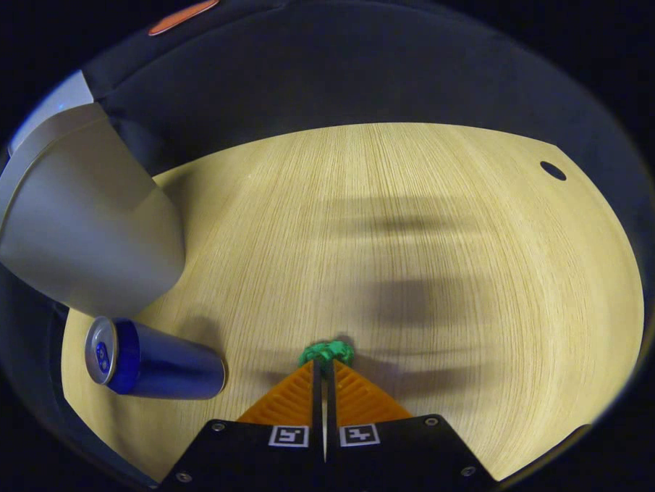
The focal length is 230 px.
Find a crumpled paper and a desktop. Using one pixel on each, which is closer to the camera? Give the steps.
Crumpled paper: at (326, 352), depth ≈ 14.5 cm
Desktop: at (430, 239), depth ≈ 18.3 cm
Depths: 14.5 < 18.3
Answer: crumpled paper
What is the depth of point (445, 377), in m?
0.131
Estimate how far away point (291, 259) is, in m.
0.206
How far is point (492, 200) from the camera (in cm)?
18.3
